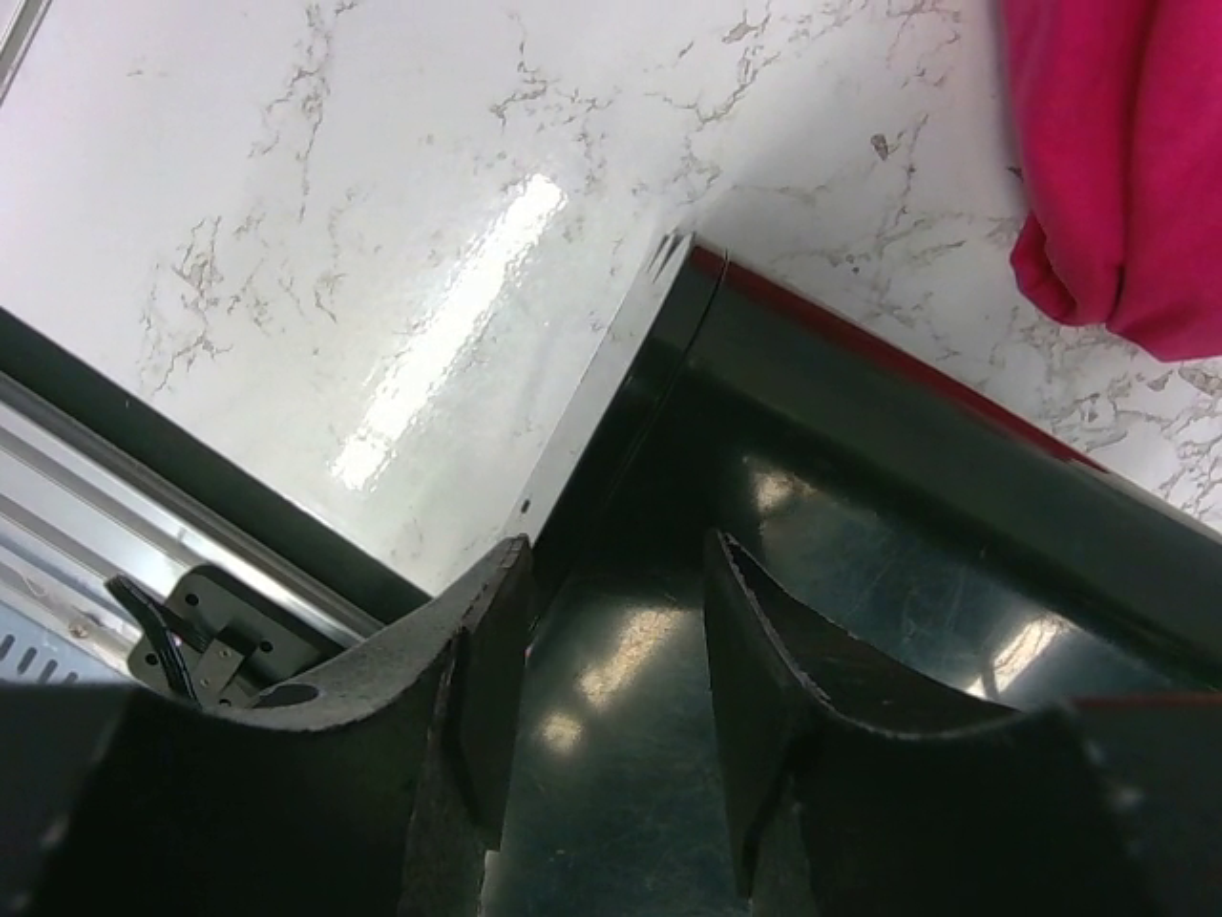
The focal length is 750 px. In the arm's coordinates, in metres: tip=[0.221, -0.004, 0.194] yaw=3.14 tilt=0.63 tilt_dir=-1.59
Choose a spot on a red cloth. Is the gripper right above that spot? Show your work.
Red cloth: at (1114, 77)
Going straight down, the gripper lands at: (613, 546)
Error right in the image ≈ 0.173 m
Error up in the image ≈ 0.119 m
Image right, in the arm's axes = (cos(yaw), sin(yaw)) = (cos(3.14), sin(3.14)) = (-1.000, 0.002)
Image up, in the arm's axes = (-sin(yaw), cos(yaw)) = (-0.002, -1.000)
Move = error right · image right + error up · image up = 0.173 · (-1.000, 0.002) + 0.119 · (-0.002, -1.000) = (-0.173, -0.119) m
New position = tip + move = (0.221, -0.004) + (-0.173, -0.119) = (0.048, -0.123) m
Length of the move = √((-0.173)² + (-0.119)²) = 0.210 m
Lined up (within 0.02 m)? 0.210 ≥ 0.02, so no
